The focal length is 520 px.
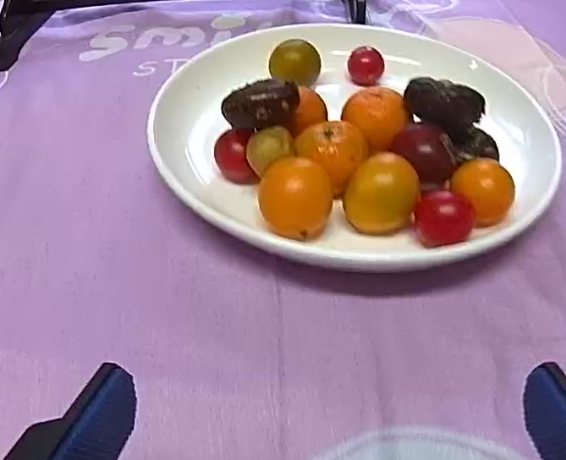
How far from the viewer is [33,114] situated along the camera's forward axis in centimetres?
36.4

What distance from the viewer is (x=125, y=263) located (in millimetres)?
266

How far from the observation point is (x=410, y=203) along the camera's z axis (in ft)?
0.835

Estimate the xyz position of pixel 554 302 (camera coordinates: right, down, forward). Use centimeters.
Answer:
(14.3, 3.9, 24.6)

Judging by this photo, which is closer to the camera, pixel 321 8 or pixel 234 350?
pixel 234 350

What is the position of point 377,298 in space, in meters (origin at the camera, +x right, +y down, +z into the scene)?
(0.046, 0.033, 0.250)

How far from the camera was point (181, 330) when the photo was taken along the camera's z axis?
238mm

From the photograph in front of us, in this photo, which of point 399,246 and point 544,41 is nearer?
point 399,246

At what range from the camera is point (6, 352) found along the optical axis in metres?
0.225

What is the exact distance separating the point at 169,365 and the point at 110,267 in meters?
0.069

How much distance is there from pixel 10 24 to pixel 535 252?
0.494 m

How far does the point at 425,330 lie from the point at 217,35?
1.051ft

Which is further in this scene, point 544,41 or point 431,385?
point 544,41

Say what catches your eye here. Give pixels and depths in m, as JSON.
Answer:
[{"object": "round white plate", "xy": [184, 106], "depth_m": 0.332}]

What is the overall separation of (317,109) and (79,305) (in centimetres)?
17.3

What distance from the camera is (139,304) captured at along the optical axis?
247 millimetres

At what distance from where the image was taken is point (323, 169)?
26.1 cm

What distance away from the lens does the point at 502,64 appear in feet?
1.322
